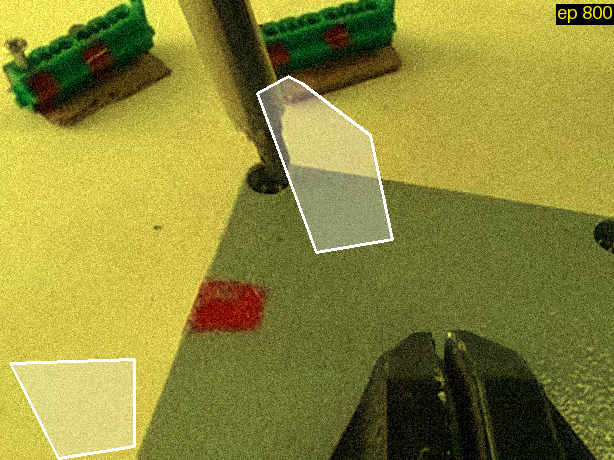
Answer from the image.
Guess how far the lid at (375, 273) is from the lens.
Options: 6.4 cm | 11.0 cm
11.0 cm
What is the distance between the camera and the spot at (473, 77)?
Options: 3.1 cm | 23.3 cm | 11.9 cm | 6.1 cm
23.3 cm
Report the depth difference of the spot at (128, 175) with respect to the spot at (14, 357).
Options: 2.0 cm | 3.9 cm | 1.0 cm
3.9 cm
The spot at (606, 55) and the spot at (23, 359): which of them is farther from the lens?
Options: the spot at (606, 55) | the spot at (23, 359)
the spot at (606, 55)
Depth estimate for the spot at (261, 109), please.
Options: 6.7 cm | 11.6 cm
11.6 cm
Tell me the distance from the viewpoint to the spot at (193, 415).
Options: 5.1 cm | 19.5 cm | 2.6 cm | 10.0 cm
10.0 cm
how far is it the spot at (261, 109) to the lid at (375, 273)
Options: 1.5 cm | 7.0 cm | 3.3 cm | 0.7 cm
3.3 cm
